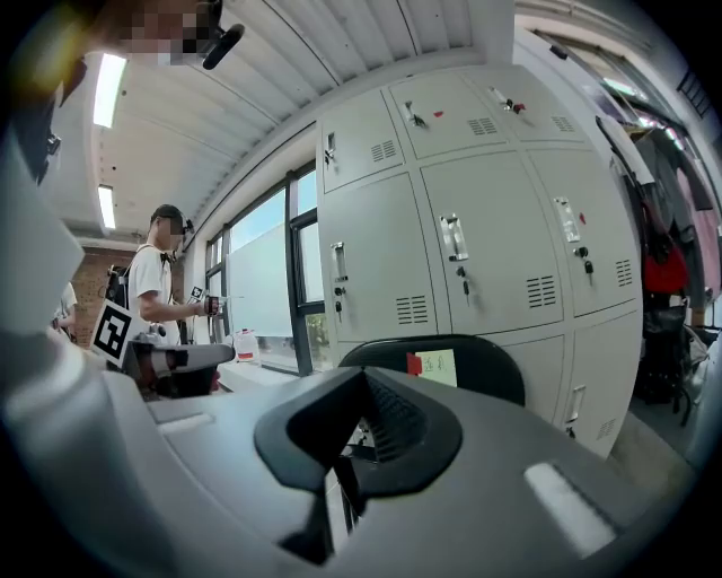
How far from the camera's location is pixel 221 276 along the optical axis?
222.2cm

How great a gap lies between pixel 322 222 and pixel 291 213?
1350 mm

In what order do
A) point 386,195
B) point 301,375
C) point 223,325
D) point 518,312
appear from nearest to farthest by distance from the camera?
point 518,312 → point 386,195 → point 301,375 → point 223,325

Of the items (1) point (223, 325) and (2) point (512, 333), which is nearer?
(2) point (512, 333)

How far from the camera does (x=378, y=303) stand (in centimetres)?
40.5

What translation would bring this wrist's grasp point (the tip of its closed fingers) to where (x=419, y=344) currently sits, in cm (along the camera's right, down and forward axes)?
(12.4, 7.9, 23.9)

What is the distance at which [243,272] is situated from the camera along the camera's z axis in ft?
6.660

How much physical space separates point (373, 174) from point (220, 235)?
3459 mm

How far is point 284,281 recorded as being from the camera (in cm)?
163.0

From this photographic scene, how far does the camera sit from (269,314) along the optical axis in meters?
1.732

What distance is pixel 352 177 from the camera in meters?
0.450

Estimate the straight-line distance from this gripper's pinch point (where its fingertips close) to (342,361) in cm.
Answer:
33.1

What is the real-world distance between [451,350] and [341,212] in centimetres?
44.2

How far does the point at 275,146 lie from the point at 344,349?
6.699 ft

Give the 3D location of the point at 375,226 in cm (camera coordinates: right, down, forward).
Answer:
(2.7, -14.4, 41.6)

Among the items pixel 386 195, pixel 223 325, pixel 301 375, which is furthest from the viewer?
pixel 223 325

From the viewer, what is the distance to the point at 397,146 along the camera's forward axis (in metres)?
0.399

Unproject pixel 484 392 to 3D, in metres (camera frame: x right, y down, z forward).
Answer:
(0.247, 0.224, 0.272)

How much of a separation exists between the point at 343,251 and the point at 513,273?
0.407 metres

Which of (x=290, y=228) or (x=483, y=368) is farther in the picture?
(x=290, y=228)

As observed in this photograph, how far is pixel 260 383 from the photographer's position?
1384mm

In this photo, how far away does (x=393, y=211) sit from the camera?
0.399 m

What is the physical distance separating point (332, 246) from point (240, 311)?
2.296 metres

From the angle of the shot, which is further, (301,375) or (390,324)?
(301,375)

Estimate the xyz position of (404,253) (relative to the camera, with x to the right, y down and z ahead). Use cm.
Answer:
(9.2, -7.0, 38.5)

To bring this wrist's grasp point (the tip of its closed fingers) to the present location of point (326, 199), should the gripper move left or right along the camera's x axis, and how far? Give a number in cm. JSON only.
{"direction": "left", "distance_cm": 10.9}

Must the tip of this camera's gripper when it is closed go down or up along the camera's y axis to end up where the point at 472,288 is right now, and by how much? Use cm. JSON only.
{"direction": "up", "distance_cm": 4.3}
